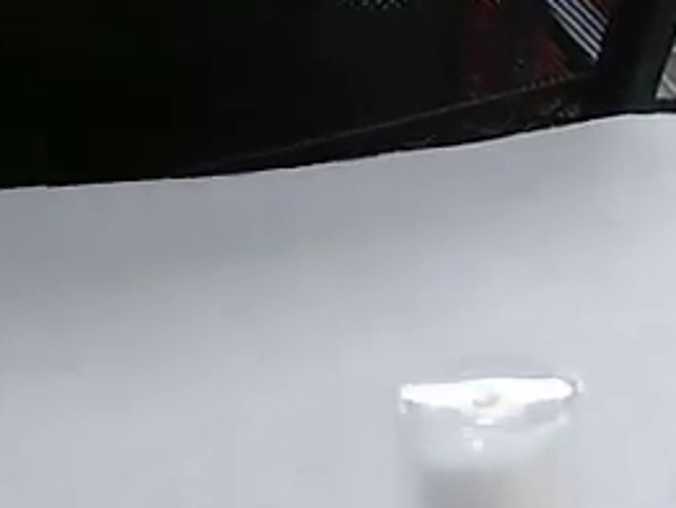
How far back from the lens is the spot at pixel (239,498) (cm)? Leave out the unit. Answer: 28.8
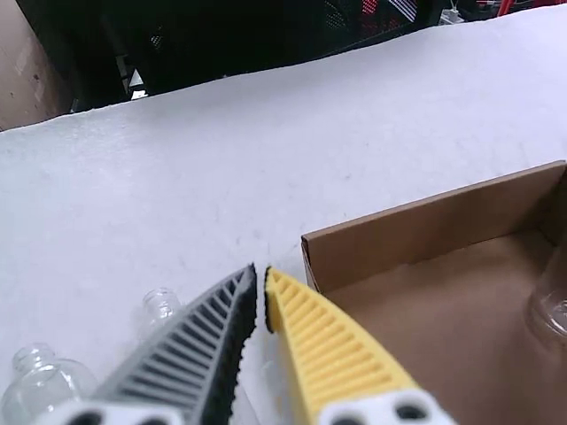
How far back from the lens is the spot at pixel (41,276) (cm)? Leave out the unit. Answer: 26.7
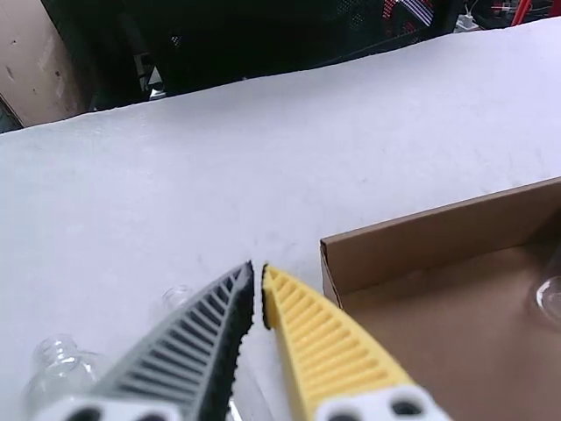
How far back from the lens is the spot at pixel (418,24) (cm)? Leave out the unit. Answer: 57.0
